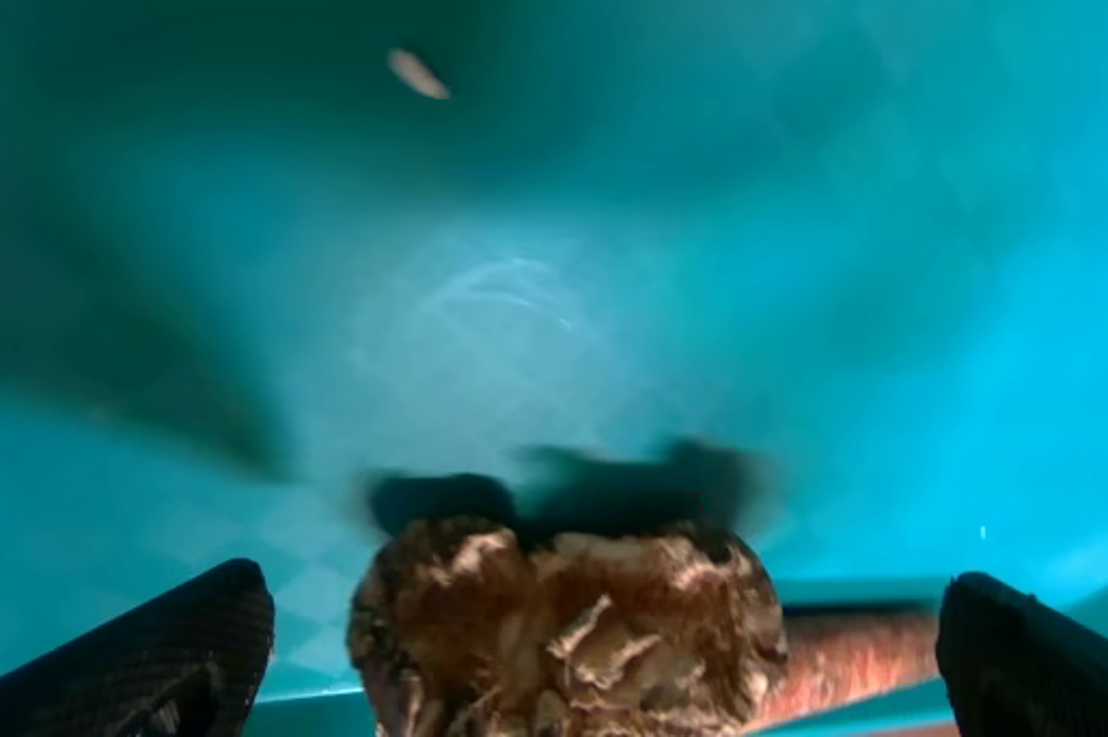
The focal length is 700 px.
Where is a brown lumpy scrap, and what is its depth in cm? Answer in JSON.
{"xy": [593, 636], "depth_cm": 10.6}
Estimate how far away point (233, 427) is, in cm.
10.0
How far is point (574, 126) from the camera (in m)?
0.085
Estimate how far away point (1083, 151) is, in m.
0.099
